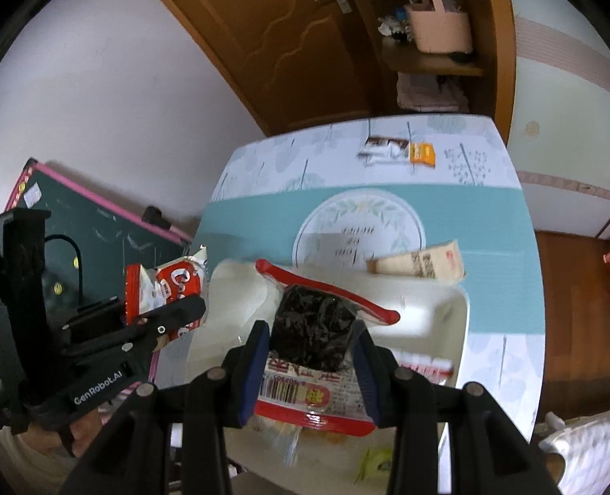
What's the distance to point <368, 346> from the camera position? Its depth is about 9.1 cm.
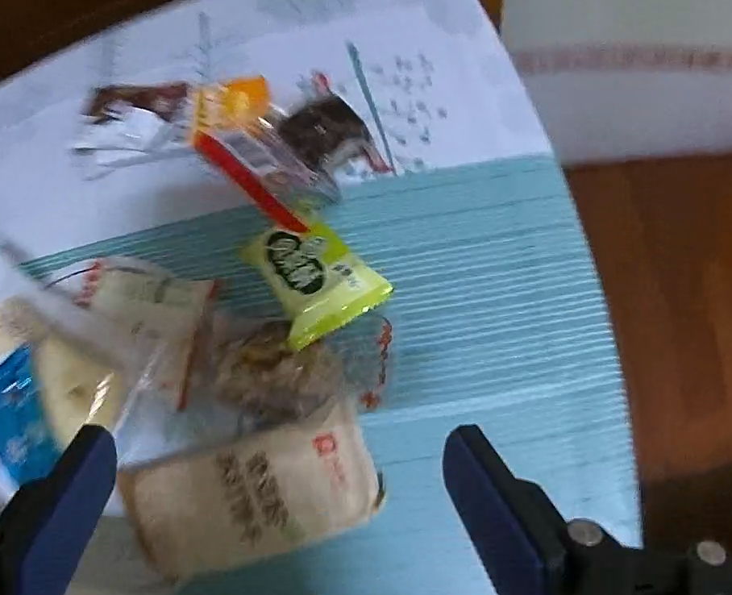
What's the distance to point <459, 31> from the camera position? Its depth is about 28.5 cm.
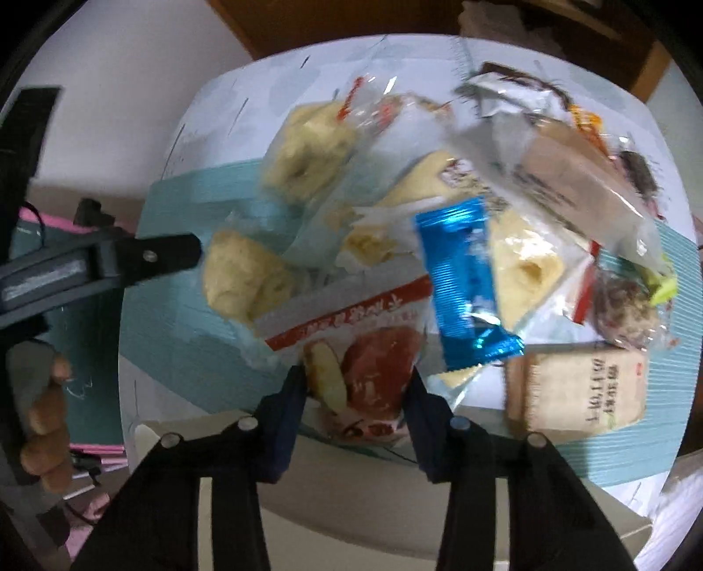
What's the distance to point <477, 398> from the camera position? Its depth is about 15.5 cm.
